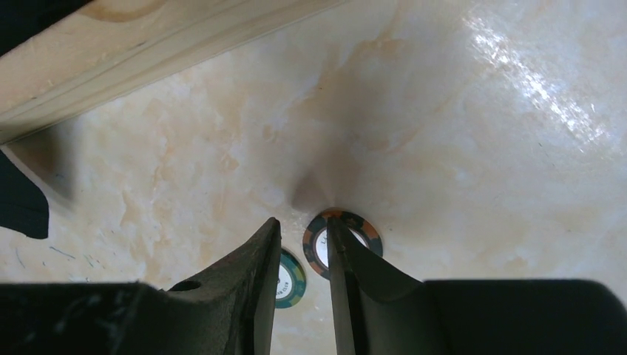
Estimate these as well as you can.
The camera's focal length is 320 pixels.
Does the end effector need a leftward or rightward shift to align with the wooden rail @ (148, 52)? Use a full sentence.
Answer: In this image, the wooden rail @ (148, 52) sits on the gripper's left.
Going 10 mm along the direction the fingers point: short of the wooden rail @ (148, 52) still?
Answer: Yep.
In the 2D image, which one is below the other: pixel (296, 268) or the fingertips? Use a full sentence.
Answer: In the 2D image, pixel (296, 268) is below the fingertips.
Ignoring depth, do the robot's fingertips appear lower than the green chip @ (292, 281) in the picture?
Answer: Nope.
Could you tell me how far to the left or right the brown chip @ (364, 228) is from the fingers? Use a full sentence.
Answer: Compared with the fingertips, the brown chip @ (364, 228) sits off to the side by 0.028 m to the right.
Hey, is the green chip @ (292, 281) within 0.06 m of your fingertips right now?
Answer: Yep.
